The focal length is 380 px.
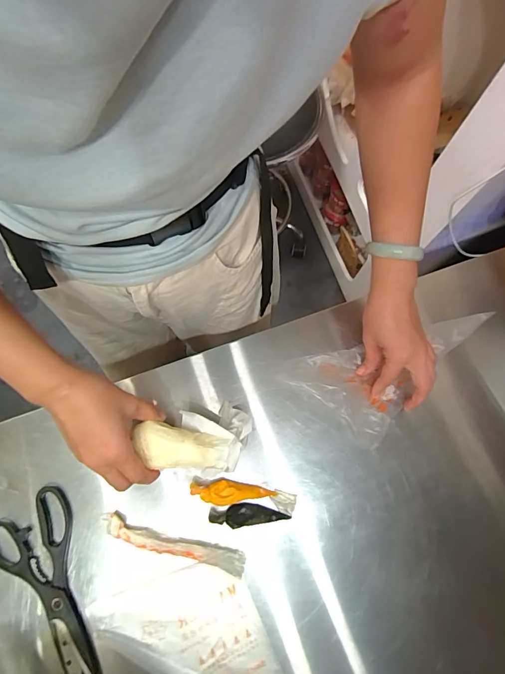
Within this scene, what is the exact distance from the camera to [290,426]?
464 mm

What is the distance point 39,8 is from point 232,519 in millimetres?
432

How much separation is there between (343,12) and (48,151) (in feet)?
0.58

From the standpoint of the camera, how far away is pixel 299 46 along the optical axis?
21.0cm

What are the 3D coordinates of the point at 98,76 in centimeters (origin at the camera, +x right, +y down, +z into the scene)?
(-6.6, -11.2, 16.3)

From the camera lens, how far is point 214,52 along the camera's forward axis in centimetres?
18.5

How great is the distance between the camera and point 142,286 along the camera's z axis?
1.267ft

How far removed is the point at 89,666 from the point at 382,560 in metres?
0.33

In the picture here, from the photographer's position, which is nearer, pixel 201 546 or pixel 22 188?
pixel 22 188

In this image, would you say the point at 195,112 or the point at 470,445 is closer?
the point at 195,112

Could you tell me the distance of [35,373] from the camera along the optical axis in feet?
1.05

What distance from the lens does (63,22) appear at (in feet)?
0.48

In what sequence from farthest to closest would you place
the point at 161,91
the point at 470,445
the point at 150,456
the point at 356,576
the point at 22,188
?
the point at 470,445 > the point at 356,576 > the point at 150,456 > the point at 22,188 > the point at 161,91

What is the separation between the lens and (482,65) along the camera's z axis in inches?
22.39

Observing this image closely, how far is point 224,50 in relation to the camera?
18.6 cm

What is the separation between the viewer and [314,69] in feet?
0.75

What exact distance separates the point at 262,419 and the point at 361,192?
81.6 centimetres

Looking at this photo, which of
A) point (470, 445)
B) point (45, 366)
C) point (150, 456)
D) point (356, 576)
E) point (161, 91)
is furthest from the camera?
point (470, 445)

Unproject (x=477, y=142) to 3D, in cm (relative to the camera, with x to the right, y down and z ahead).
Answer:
(37.1, -32.1, 62.6)

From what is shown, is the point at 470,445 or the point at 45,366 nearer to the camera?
the point at 45,366

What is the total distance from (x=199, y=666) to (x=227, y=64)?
525 millimetres

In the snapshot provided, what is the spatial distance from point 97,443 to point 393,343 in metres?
0.32

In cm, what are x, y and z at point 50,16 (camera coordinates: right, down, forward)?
(-7.7, -12.2, 14.4)
